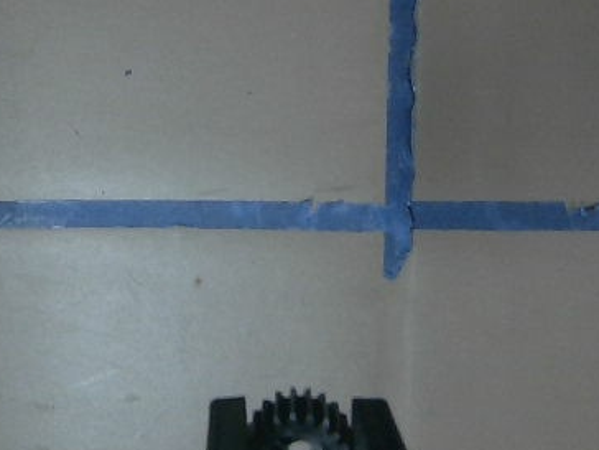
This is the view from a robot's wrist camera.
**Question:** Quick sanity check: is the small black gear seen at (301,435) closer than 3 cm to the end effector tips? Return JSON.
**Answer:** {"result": true}

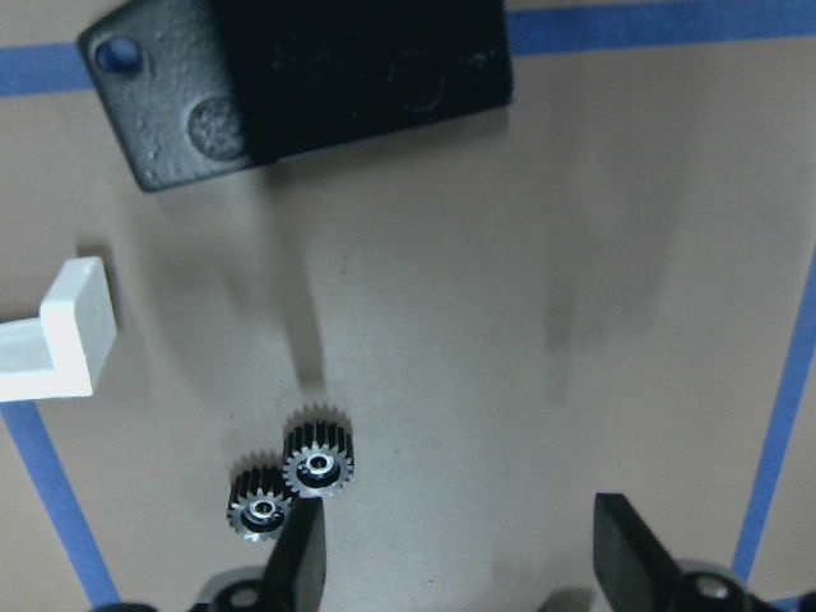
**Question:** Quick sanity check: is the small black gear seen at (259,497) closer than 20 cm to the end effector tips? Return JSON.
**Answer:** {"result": true}

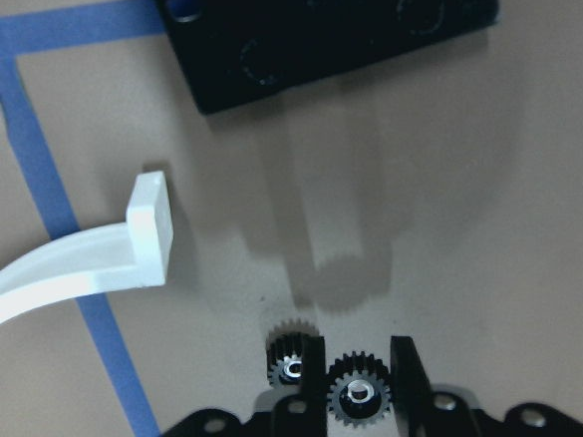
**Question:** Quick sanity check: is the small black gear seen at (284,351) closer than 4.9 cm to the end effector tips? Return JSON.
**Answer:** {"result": true}

